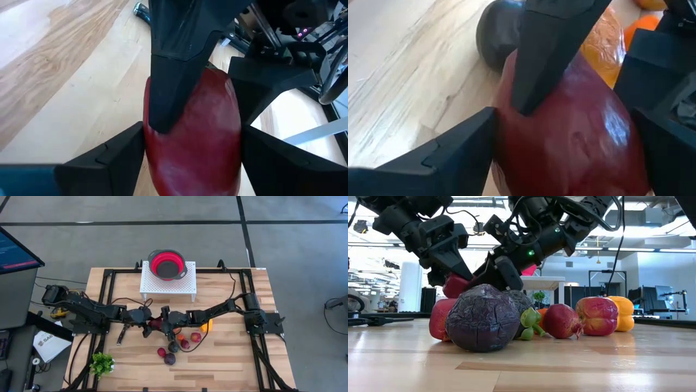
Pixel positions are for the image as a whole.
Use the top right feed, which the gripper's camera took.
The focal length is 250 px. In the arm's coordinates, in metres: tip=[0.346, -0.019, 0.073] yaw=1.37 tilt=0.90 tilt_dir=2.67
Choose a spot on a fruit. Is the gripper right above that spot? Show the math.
Fruit: pixel (566, 135)
Going straight down, the gripper lands at: (568, 118)
Error right in the picture ≈ -0.010 m
Error up in the picture ≈ -0.014 m
Picture right, in the arm's axes = (cos(yaw), sin(yaw)) = (cos(1.37), sin(1.37)) = (0.199, 0.980)
Picture up, in the arm's axes = (-sin(yaw), cos(yaw)) = (-0.980, 0.199)
Move = error right * picture right + error up * picture up = -0.010 * (0.199, 0.980) + (-0.014) * (-0.980, 0.199) = (0.012, -0.013) m
New position = tip + move = (0.346, -0.019) + (0.012, -0.013) = (0.358, -0.032) m
Length of the move = sqrt(0.012^2 + (-0.013)^2) = 0.018 m
Lined up (within 0.02 m)? 0.018 < 0.02, so yes
